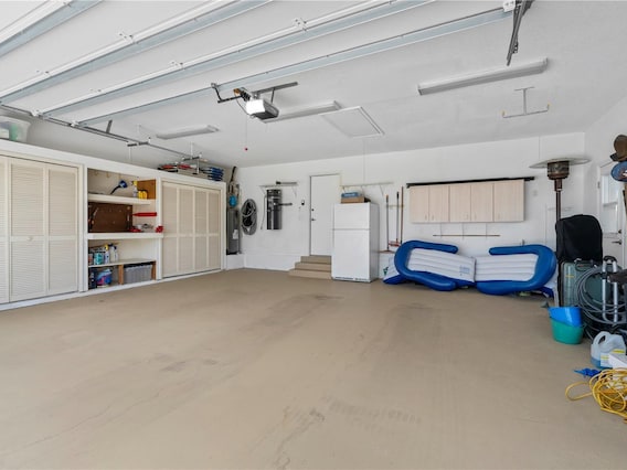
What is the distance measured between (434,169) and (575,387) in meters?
5.29

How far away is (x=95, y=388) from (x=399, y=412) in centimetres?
206

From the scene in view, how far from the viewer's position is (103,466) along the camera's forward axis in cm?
142

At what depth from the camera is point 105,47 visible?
9.36 ft

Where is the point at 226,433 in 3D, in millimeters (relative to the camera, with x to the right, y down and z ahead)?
(-475, 1079, 1684)

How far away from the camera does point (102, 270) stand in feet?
18.7

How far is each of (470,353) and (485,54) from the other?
2849 mm

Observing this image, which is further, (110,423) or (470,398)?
(470,398)

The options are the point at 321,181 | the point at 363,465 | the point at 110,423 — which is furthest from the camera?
the point at 321,181

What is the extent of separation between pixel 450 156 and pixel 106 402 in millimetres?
6944

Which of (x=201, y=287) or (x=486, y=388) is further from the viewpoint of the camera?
(x=201, y=287)

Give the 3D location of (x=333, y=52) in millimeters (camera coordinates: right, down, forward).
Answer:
(186, -1728, 2970)

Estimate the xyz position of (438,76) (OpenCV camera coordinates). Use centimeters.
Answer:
(139, -177, 356)

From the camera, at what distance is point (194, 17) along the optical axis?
7.93 ft

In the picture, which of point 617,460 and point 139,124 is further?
point 139,124

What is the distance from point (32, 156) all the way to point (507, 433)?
20.7ft

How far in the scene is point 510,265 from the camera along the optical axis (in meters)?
5.69

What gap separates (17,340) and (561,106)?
7260 millimetres

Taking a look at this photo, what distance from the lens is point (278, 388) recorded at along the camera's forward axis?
219 cm

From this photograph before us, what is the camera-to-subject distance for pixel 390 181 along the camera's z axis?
7245mm

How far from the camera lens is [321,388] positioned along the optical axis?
2210 millimetres

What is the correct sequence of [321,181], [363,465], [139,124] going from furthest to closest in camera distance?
[321,181] > [139,124] > [363,465]

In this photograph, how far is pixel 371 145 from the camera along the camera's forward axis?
259 inches
